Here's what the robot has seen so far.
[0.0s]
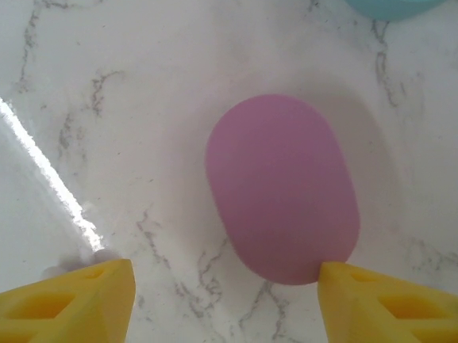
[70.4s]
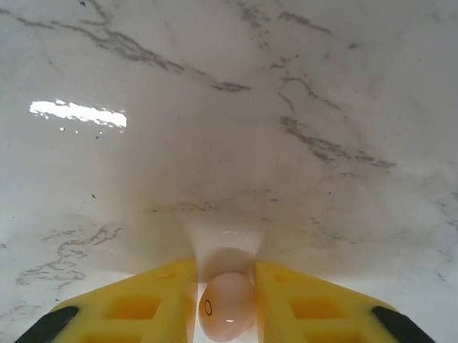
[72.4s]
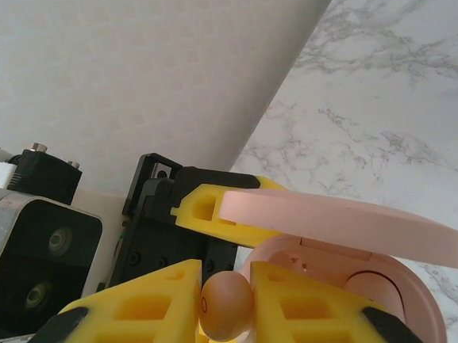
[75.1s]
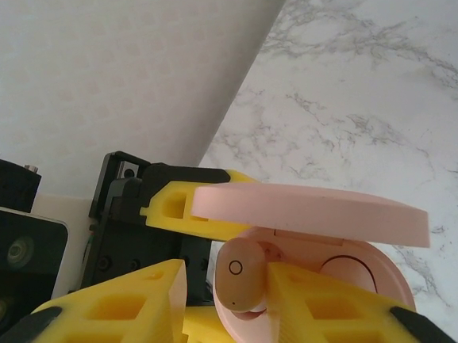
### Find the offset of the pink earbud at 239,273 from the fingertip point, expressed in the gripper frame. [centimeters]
0.4 centimeters right, 0.6 centimeters up, 0.6 centimeters back

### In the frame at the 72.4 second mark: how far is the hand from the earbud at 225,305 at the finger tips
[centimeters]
1.1 centimeters

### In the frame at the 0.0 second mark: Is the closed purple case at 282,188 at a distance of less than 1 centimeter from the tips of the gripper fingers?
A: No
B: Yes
A: No

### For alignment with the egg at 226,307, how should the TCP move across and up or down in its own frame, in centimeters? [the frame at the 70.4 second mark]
0.0 centimeters right, 0.1 centimeters down

